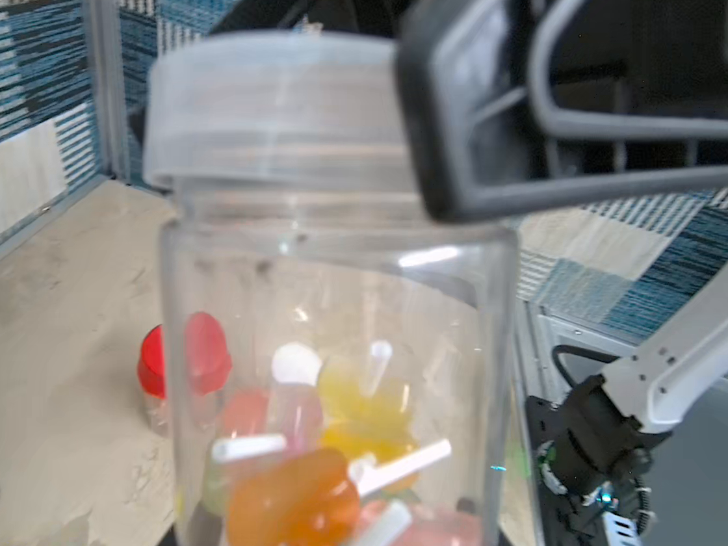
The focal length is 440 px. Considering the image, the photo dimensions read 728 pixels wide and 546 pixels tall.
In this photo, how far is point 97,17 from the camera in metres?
0.61

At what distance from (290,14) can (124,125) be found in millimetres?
736

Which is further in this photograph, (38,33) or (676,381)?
(38,33)

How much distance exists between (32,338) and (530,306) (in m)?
0.72

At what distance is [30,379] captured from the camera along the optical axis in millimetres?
432

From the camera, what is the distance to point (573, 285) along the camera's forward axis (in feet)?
2.44

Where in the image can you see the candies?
[297, 504]

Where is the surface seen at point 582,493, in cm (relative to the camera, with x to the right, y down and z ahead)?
(23.5, 22.3, 48.5)

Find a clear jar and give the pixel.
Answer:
(337,303)

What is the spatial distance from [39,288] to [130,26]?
378 millimetres

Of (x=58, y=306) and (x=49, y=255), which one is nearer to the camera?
(x=58, y=306)

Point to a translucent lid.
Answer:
[276,113]

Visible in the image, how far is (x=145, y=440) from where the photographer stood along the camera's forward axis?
1.392 ft

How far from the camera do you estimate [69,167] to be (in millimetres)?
661

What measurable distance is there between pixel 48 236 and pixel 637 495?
0.81 m

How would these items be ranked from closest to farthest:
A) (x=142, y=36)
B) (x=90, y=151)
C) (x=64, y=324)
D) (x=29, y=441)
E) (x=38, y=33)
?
(x=29, y=441)
(x=64, y=324)
(x=38, y=33)
(x=142, y=36)
(x=90, y=151)

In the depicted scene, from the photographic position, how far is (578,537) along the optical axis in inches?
18.72

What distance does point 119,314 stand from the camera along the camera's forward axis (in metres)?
0.52

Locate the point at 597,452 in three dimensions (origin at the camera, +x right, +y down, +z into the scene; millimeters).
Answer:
(231, 167, 448)

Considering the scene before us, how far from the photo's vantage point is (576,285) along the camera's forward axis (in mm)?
743
